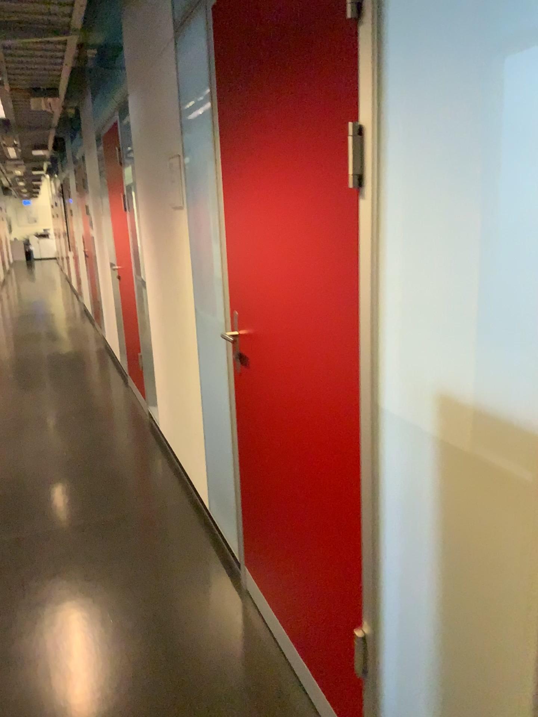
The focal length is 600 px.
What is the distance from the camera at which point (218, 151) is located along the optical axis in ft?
6.68

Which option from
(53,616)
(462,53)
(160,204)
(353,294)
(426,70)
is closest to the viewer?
(462,53)

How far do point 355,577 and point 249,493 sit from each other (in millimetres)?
849

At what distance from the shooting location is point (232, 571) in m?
2.43

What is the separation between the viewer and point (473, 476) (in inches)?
38.1

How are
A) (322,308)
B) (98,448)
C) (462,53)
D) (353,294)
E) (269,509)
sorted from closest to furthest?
1. (462,53)
2. (353,294)
3. (322,308)
4. (269,509)
5. (98,448)

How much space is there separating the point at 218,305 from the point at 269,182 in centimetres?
81

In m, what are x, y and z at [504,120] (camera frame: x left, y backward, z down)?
(-0.32, -0.81, -0.31)

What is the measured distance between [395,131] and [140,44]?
7.72 feet

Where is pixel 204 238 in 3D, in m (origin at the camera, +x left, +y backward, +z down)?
(0.25, -2.35, -0.44)

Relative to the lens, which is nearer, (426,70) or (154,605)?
(426,70)

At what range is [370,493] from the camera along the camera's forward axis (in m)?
1.30

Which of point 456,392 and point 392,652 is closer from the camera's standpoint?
point 456,392

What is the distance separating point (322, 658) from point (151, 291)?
232 centimetres

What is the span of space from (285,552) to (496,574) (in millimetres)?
1010

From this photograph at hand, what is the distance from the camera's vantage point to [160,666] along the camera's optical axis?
197 cm

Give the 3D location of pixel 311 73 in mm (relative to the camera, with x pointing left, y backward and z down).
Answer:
(-95, -1306, -609)

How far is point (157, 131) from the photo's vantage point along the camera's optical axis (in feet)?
10.0

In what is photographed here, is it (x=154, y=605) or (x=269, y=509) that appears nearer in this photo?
(x=269, y=509)

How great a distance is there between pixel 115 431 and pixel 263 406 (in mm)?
2524

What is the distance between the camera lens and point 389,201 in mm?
1108

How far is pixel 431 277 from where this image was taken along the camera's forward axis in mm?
1004

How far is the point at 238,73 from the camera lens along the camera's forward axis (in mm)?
1743
